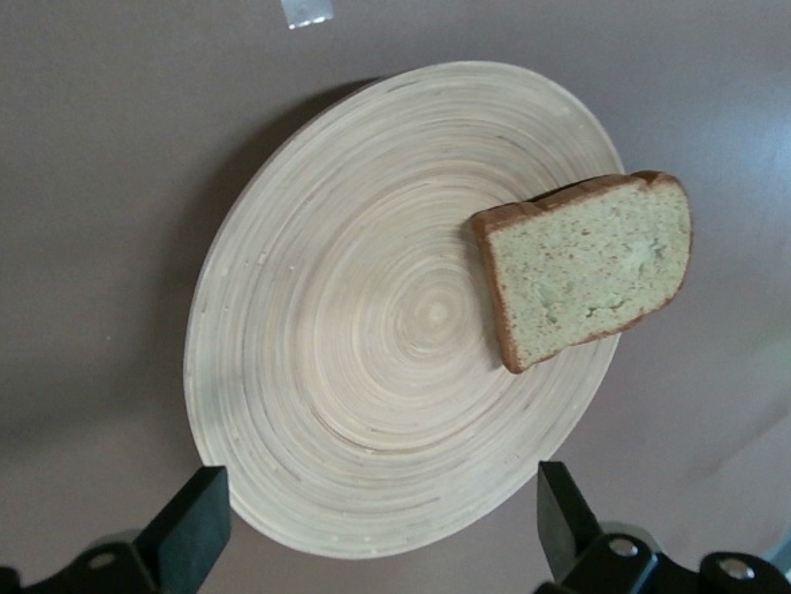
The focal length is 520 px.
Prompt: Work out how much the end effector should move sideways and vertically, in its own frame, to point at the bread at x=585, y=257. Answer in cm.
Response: 11.7 to the right, 5.9 up

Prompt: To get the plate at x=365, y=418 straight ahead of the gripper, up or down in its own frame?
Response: down

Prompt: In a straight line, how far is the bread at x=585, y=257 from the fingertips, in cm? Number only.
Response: 21.8

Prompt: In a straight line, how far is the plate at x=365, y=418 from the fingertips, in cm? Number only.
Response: 16.3

